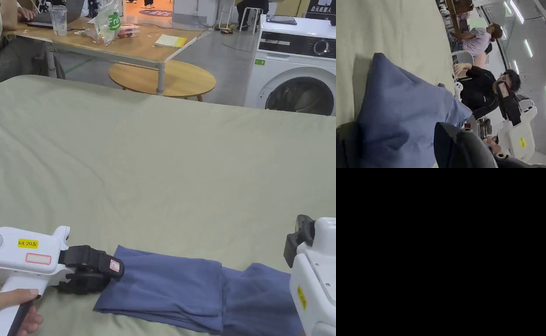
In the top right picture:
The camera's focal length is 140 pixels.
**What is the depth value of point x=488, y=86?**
It's 1.41 meters away.

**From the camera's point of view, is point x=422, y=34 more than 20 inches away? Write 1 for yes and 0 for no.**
0

